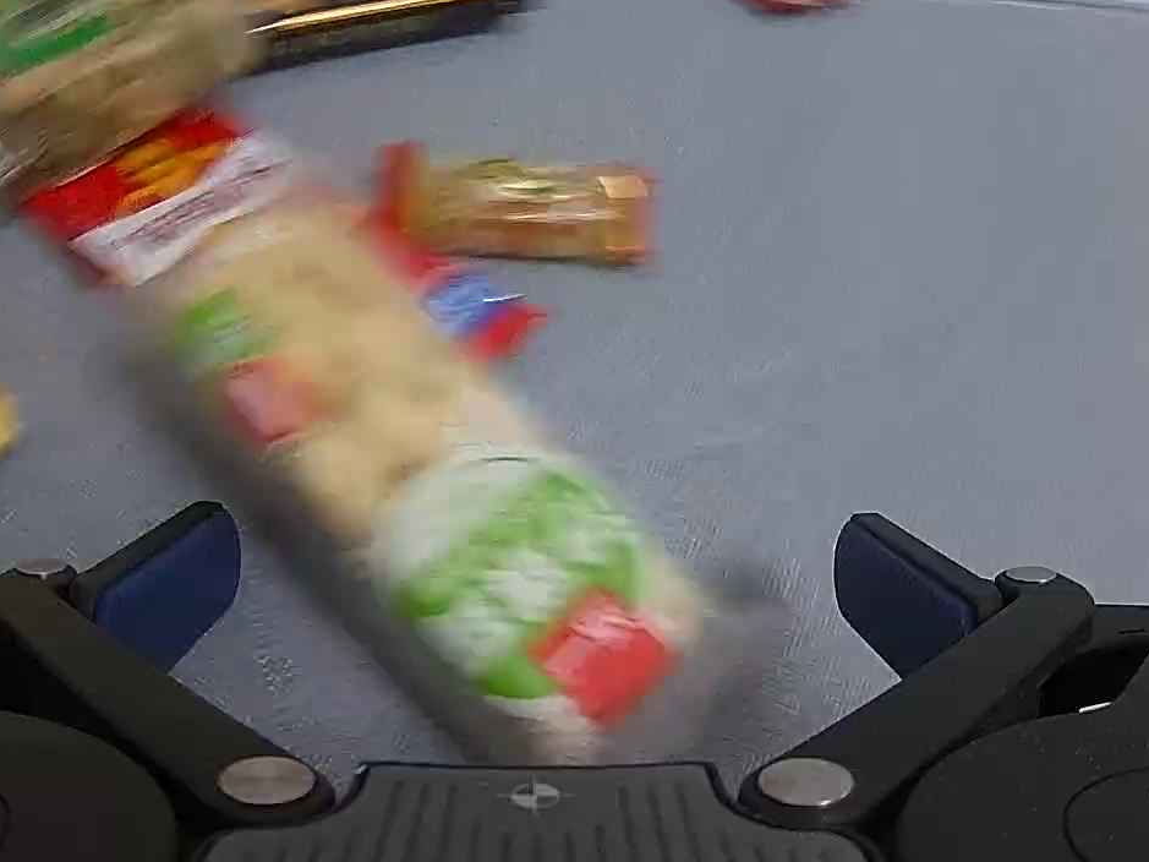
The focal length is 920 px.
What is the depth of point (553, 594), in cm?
12.6
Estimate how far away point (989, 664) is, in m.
0.070
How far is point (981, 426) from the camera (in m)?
0.198
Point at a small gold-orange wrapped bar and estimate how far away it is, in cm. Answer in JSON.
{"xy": [534, 208], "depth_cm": 21.1}
